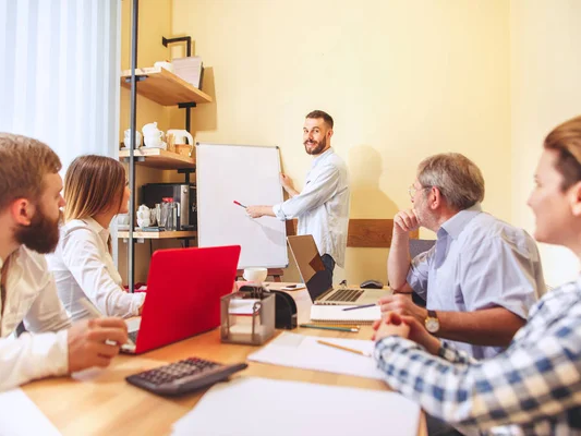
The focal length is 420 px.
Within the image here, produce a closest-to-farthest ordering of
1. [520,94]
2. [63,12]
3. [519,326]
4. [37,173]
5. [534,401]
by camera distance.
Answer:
[534,401], [37,173], [519,326], [63,12], [520,94]

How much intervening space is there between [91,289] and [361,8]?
2.90 m

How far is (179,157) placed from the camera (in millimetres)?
3001

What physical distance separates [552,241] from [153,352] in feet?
2.67

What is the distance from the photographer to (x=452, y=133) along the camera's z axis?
3034 millimetres

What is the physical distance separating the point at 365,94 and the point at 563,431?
116 inches

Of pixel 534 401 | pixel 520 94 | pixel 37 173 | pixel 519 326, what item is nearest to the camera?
pixel 534 401

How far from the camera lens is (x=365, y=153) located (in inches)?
126

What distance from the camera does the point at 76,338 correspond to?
777 millimetres

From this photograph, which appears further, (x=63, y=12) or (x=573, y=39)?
(x=63, y=12)

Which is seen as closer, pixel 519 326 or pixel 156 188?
pixel 519 326

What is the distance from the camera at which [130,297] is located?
1.28m

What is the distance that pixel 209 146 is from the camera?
3.16m

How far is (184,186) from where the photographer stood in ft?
10.00

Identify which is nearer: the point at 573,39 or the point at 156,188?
the point at 573,39

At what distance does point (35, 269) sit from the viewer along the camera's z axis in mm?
1011

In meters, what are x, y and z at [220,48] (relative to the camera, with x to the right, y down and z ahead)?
(-0.59, -1.43, 3.54)

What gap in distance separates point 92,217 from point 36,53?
1.10 metres

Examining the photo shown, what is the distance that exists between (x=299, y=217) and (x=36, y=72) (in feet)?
5.67

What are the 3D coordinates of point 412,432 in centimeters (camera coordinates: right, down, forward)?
(17, 30, 59)

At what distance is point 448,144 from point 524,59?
0.70 metres

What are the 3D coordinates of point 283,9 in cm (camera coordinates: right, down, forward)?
(-5, -169, 340)

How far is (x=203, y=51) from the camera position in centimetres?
359
